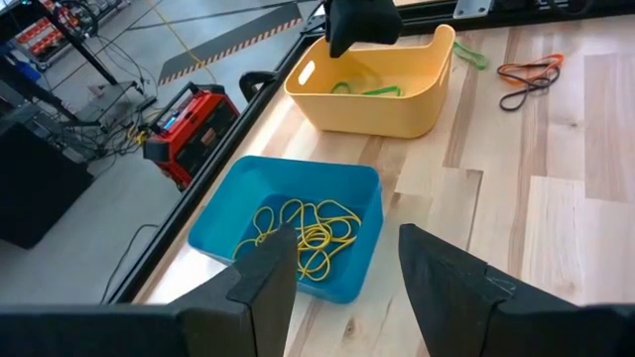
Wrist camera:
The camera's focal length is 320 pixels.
The left-right offset of the blue basket at <265, 181> with respect to the end effector is 3 in left.
Straight-line range from the fingertips to the yellow basket at <387, 114>: 11 in.
Along the camera's viewing axis, the blue basket at <265, 181> is 16 in out.
